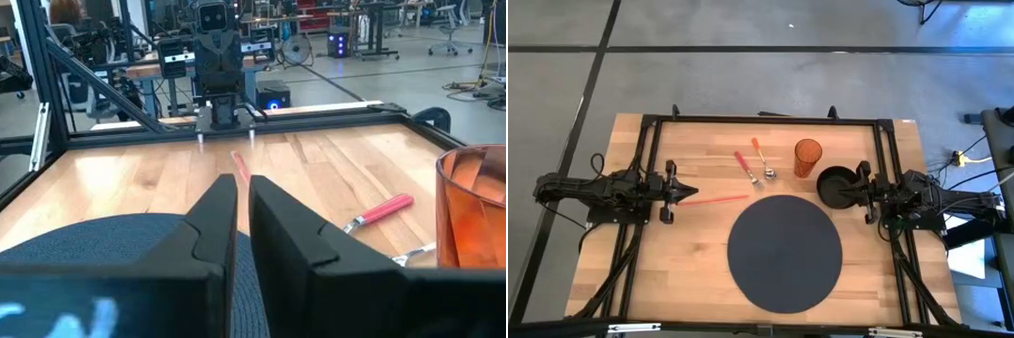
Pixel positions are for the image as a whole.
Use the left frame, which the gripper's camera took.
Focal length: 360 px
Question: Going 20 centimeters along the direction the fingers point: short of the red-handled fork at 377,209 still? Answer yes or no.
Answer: yes

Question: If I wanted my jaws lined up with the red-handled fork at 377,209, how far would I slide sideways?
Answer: right: 7.8 inches

